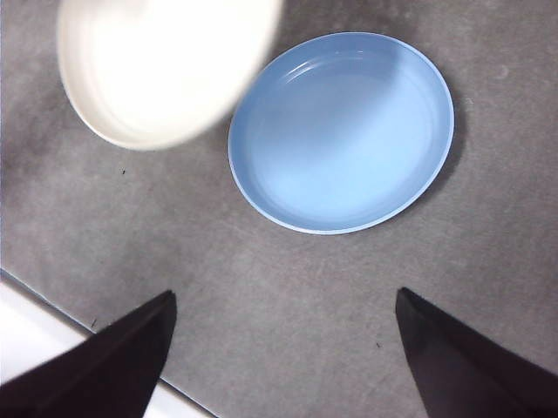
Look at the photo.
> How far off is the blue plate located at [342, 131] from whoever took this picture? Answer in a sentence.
The depth is 36.9 cm.
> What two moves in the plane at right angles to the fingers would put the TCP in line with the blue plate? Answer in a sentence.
Move 5.2 cm to the right and 0.6 cm up to align with the blue plate.
